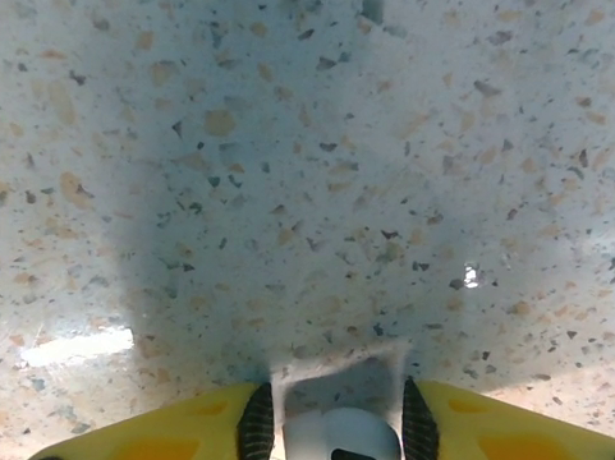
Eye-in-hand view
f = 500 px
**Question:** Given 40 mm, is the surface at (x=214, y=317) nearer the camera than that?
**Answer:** no

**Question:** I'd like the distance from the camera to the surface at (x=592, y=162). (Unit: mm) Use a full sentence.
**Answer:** From where the picture was taken, the surface at (x=592, y=162) is about 80 mm away.

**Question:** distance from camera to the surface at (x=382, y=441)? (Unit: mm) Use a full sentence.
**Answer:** The image puts the surface at (x=382, y=441) at a depth of 87 mm.

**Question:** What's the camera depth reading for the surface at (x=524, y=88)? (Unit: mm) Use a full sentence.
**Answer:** The surface at (x=524, y=88) appears at a camera distance of 74 mm.

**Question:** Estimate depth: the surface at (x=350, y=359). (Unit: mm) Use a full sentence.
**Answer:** The surface at (x=350, y=359) is at a depth of 91 mm.

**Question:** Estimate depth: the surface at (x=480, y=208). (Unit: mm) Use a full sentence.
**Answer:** The distance from the camera to the surface at (x=480, y=208) is 82 mm.

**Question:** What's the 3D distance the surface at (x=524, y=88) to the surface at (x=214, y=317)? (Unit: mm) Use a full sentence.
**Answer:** The surface at (x=524, y=88) and the surface at (x=214, y=317) sit about 62 mm from each other.

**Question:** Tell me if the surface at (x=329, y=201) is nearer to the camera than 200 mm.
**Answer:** yes

